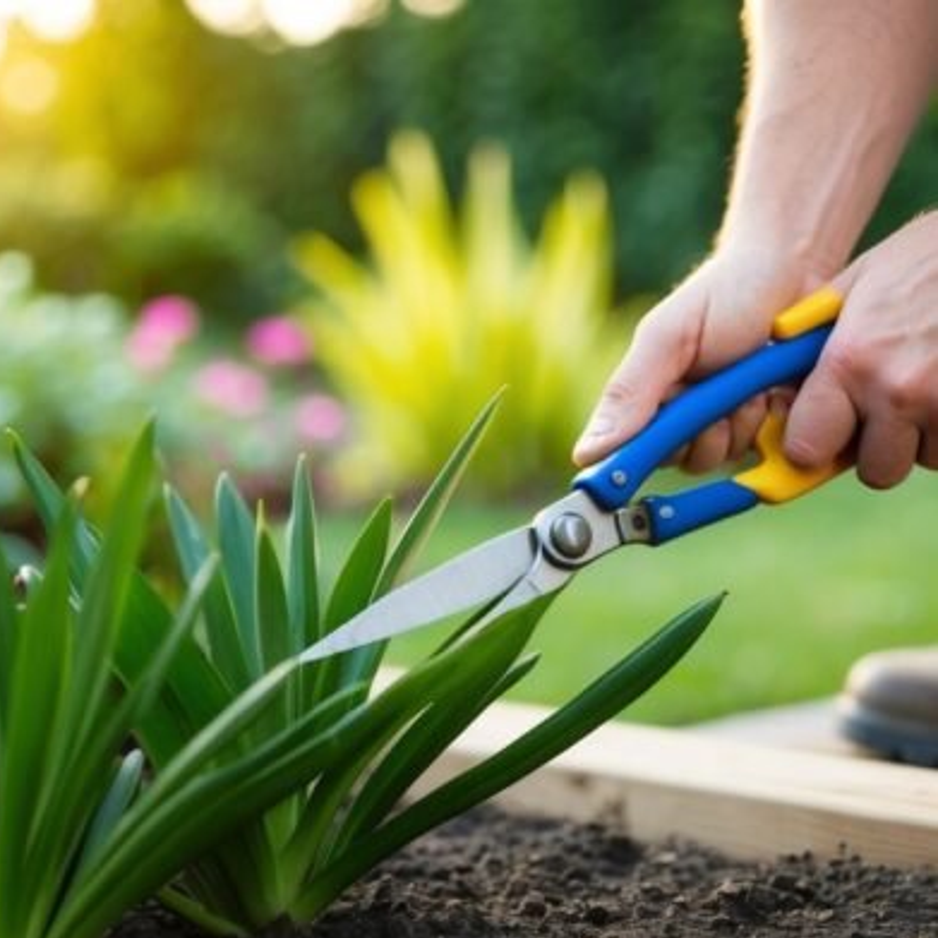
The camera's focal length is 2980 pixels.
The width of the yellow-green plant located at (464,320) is 20.7 in.
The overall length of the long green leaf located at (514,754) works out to 7.9 in.
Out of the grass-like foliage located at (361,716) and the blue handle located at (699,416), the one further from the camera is the blue handle.
